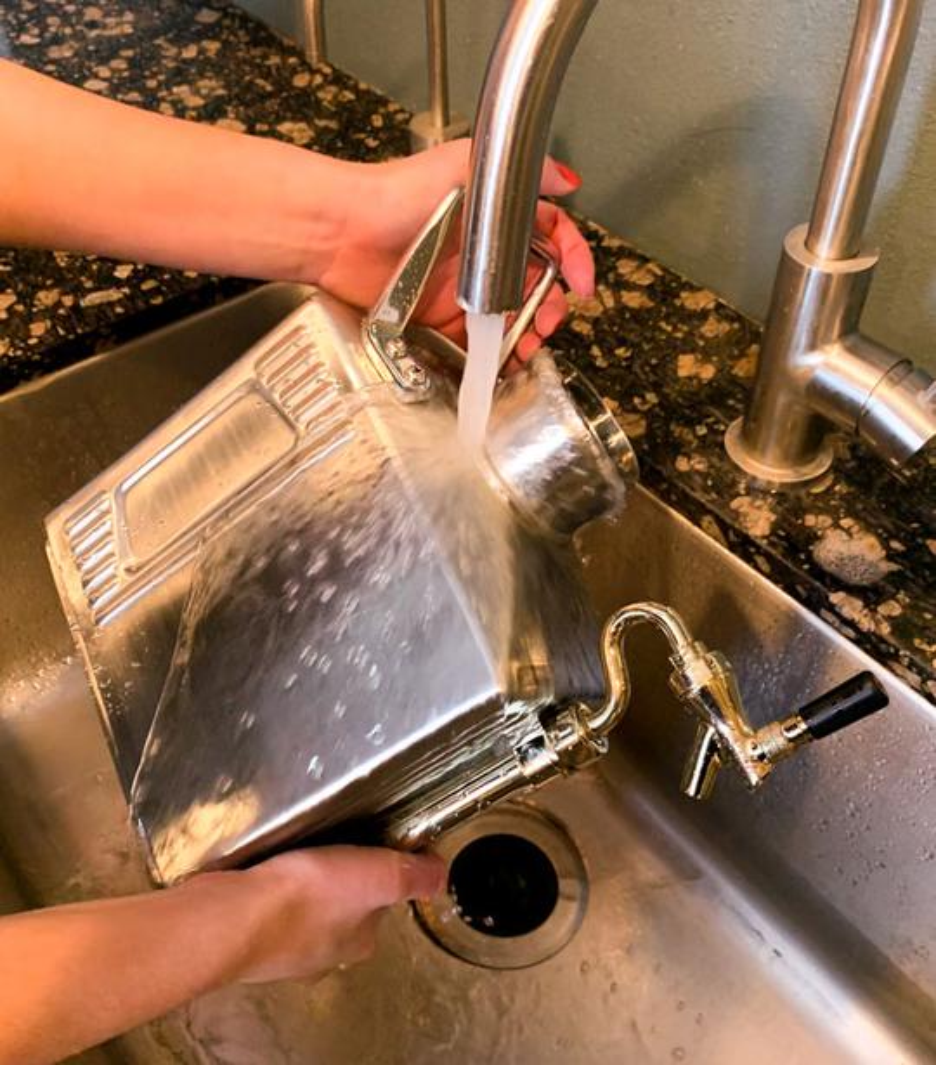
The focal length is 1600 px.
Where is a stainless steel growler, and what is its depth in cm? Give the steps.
Location: (366, 594)
Edge pixels: (68, 614), (865, 684)
Span in the image = √((865 − 68)² + (684 − 614)²) = 800 px
Real span ≈ 39.3 cm
Distance from the camera = focal length × real span ÷ span in the image = 1600 × 39.3 ÷ 800 = 78.6 cm
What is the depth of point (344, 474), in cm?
79.5
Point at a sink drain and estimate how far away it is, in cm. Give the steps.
Location: (507, 890)
Edge pixels: (458, 956), (557, 824)
Span in the image = √((557 − 458)² + (956 − 824)²) = 165 px
Real span ≈ 10.5 cm
Distance from the camera = focal length × real span ÷ span in the image = 1600 × 10.5 ÷ 165 = 101.8 cm
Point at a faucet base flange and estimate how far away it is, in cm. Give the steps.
Location: (768, 470)
Edge pixels: (725, 448), (824, 472)
Span in the image = √((824 − 725)² + (472 − 448)²) = 102 px
Real span ≈ 5.7 cm
Distance from the camera = focal length × real span ÷ span in the image = 1600 × 5.7 ÷ 102 = 89.4 cm
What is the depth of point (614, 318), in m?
1.01
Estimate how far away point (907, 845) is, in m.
0.88
